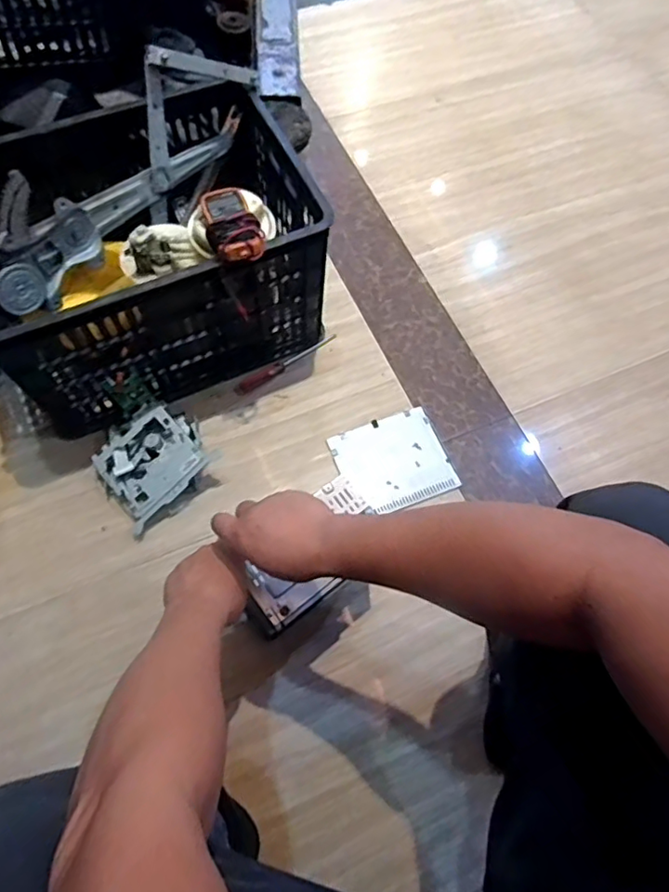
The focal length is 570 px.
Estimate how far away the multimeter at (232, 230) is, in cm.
76.0
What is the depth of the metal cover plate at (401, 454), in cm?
93.9
